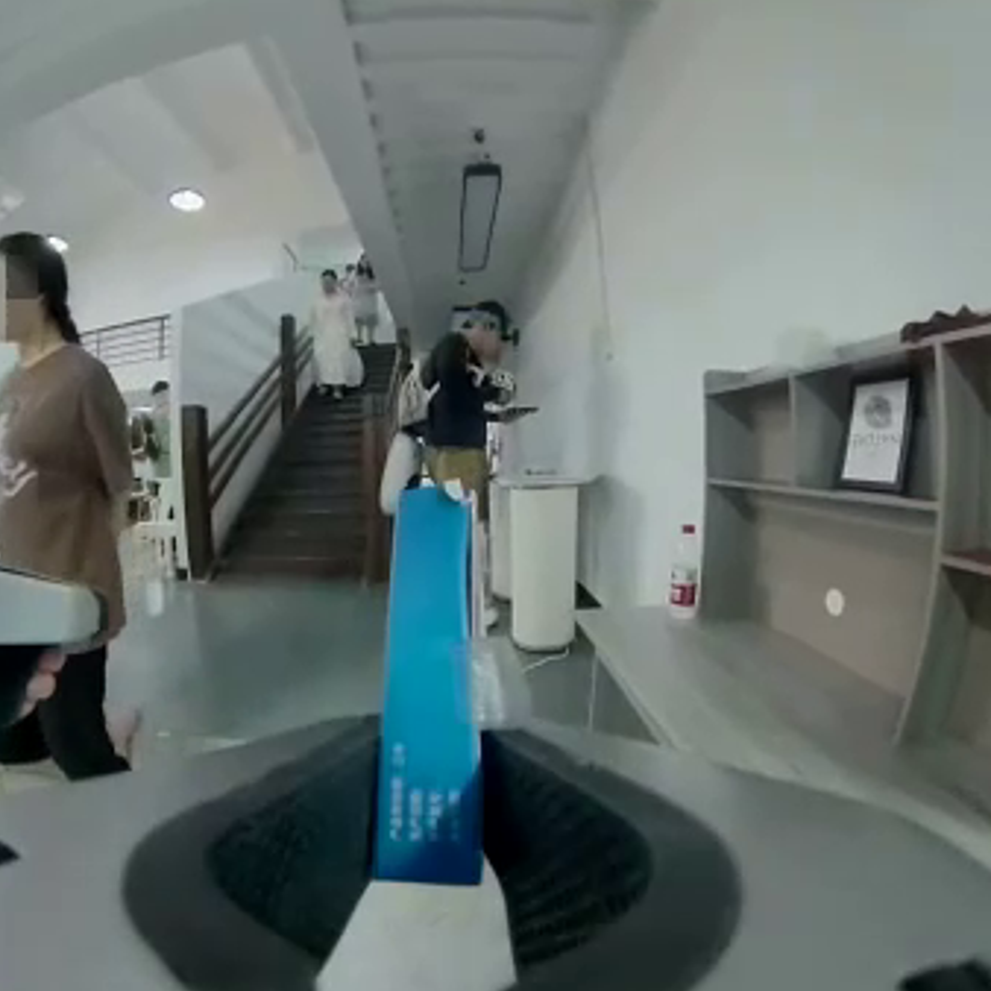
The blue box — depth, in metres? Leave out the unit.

0.099

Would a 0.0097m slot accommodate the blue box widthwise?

no

